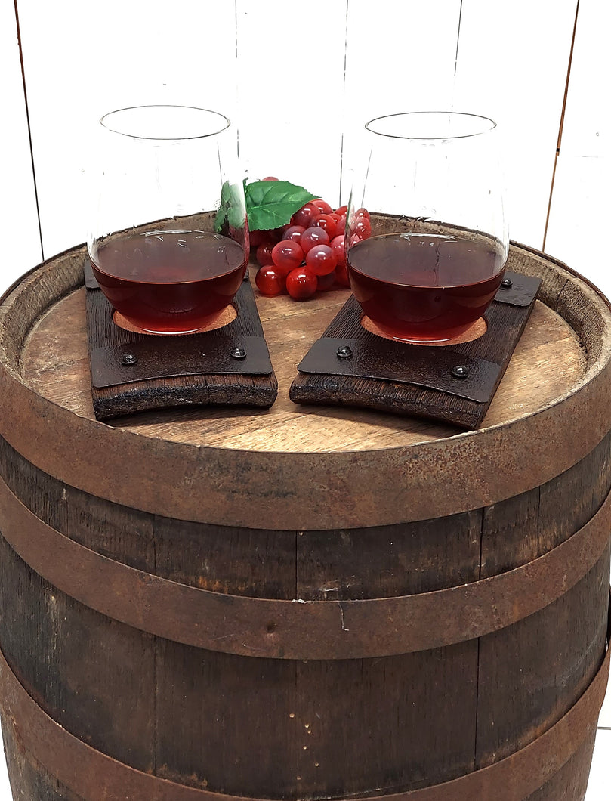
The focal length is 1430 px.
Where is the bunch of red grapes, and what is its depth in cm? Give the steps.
Location: (307, 251)
Edges: (255, 282), (368, 212)
Size in pixels = √((368 - 255)² + (282 - 212)²) = 133 px
Real size ≈ 8.3 cm
Depth = focal length × real size / size in pixels = 1430 × 8.3 / 133 = 89.2 cm
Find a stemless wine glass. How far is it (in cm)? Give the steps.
Location: (169, 217)
Edges: (164, 105), (172, 332)
Size in pixels = √((172 - 164)² + (332 - 105)²) = 227 px
Real size ≈ 12.7 cm
Depth = focal length × real size / size in pixels = 1430 × 12.7 / 227 = 80.0 cm
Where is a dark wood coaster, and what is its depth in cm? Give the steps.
Location: (417, 366)
Edges: (292, 385), (516, 342)
Size in pixels = √((516 - 292)² + (385 - 342)²) = 228 px
Real size ≈ 12.2 cm
Depth = focal length × real size / size in pixels = 1430 × 12.2 / 228 = 76.5 cm
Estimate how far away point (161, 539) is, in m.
0.72
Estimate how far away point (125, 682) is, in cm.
74.9
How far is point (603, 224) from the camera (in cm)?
118.4
